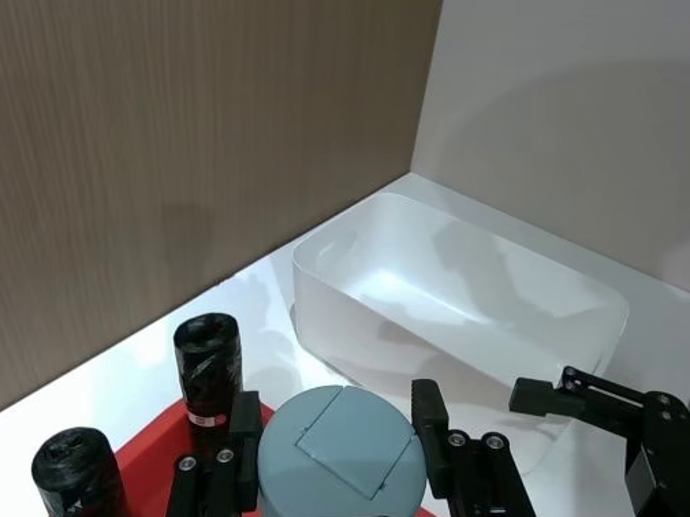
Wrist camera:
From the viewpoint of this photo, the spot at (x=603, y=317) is 56.2 centimeters away.
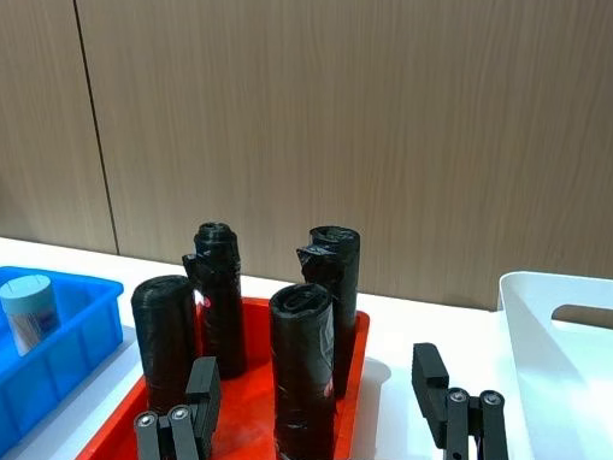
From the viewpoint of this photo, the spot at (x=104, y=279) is 54.5 centimeters away.
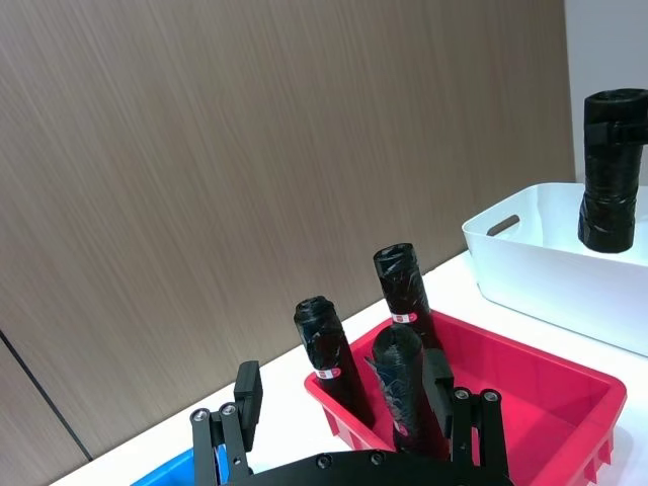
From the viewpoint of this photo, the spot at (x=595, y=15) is 70.6 centimeters away.
